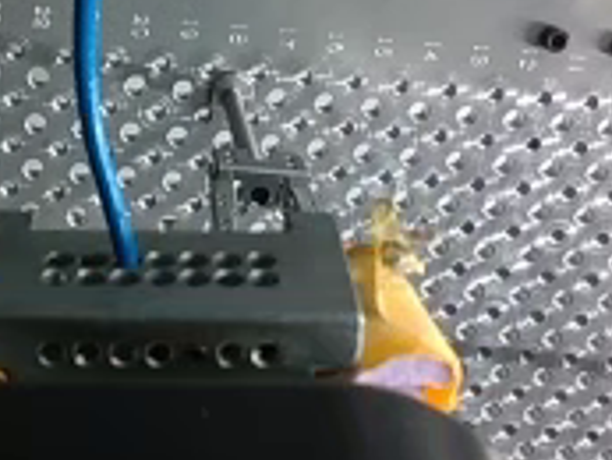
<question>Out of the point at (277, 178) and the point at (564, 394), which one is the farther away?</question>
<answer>point at (564, 394)</answer>
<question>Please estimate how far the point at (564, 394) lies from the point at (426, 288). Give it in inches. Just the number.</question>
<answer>3.5</answer>
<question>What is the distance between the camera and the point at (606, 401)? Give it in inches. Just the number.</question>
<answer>20.7</answer>
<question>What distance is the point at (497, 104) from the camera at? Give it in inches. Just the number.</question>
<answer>18.1</answer>
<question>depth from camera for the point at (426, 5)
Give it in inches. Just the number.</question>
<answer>17.2</answer>
